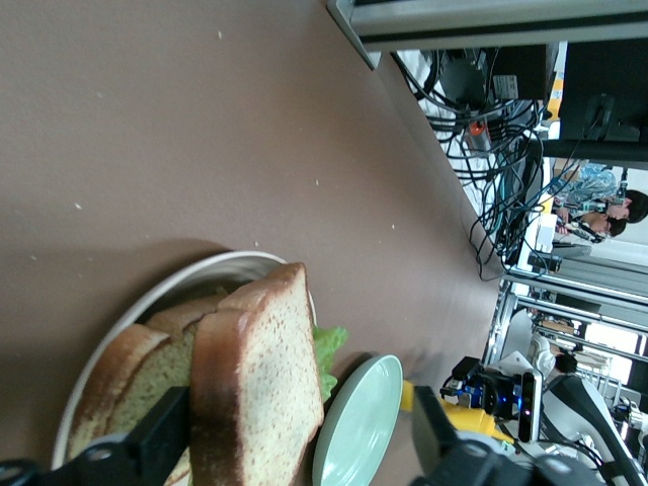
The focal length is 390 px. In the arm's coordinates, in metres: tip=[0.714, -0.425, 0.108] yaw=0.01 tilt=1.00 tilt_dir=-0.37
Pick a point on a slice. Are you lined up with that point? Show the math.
Slice: at (257, 410)
Where the gripper would land, going straight down: (267, 377)
Offset right in the picture ≈ -0.013 m
Offset up in the picture ≈ -0.005 m
Picture right, in the arm's axes = (cos(yaw), sin(yaw)) = (cos(0.01), sin(0.01)) = (1.000, 0.010)
Picture up, in the arm's axes = (-sin(yaw), cos(yaw)) = (-0.010, 1.000)
Move = offset right * picture right + offset up * picture up = -0.013 * (1.000, 0.010) + (-0.005) * (-0.010, 1.000) = (-0.013, -0.005) m
New position = tip + move = (0.714, -0.425) + (-0.013, -0.005) = (0.701, -0.430) m
Length of the move = sqrt((-0.013)^2 + (-0.005)^2) = 0.014 m
Lined up (within 0.02 m)? 0.014 < 0.02, so yes
